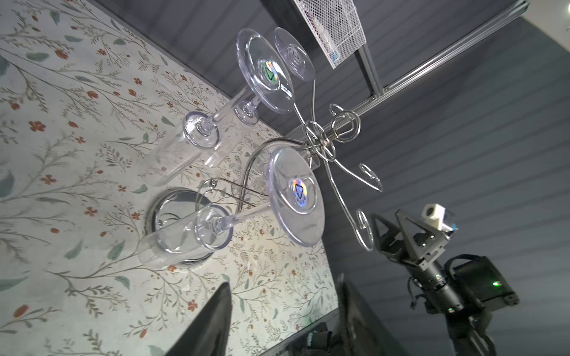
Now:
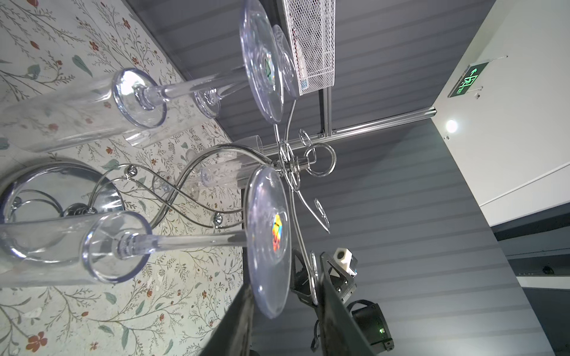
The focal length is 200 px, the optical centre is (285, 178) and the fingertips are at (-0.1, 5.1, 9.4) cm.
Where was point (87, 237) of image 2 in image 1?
[195, 226]
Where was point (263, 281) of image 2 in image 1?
[291, 226]
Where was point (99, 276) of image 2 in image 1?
[208, 246]
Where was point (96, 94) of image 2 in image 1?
[178, 137]
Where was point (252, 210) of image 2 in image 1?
[269, 181]
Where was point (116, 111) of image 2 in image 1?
[192, 144]
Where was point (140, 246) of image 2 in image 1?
[225, 223]
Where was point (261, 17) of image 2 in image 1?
[253, 37]
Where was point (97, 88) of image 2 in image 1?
[178, 133]
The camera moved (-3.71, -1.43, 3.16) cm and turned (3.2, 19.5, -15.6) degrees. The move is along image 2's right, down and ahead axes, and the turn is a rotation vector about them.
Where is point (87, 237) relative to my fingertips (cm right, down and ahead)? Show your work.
Match in image 1: (195, 226)
Lens distortion: small
With the camera's turn undone = (195, 226) rotated by (-3.2, -19.5, 15.6) degrees = (76, 208)
Disparity in y = 208 - 237 = -29 px
Pixels from centre = 208 - 178 = 30 px
Depth = (focal length * move down - pixels from centre * move ahead) / disparity = (200 * (-1.43) - 30 * 3.16) / (-29) = (-286 - 94.8) / (-29) = -380.8 / (-29) = 13.1 cm
Right of the camera ~ -13.0 cm
Down from the camera ~ 3.6 cm
From the fingertips = (right, down, depth) - fingertips = (-13.0, 3.6, 13.1) - (-0.1, 5.1, 9.4) = (-12.9, -1.5, 3.7) cm
Would the fingertips close on that exact spot? no
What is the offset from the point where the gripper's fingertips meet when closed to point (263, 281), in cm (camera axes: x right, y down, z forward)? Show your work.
Match in image 1: (291, 226)
Lens distortion: small
With the camera's turn undone = (291, 226) rotated by (-3.2, -19.5, 15.6) degrees = (205, 231)
Disparity in x = 205 - 263 = -58 px
Pixels from centre = 205 - 285 = -80 px
Depth = (focal length * move right - pixels from centre * move ahead) / disparity = (200 * (-3.71) - (-80) * 3.16) / (-58) = (-742 - (-252.8)) / (-58) = -489.2 / (-58) = 8.4 cm
Right of the camera ~ -0.9 cm
Down from the camera ~ 4.1 cm
From the fingertips = (right, down, depth) - fingertips = (-0.9, 4.1, 8.4) - (-0.1, 5.1, 9.4) = (-0.8, -1.0, -1.0) cm
Would the fingertips close on that exact spot? maybe
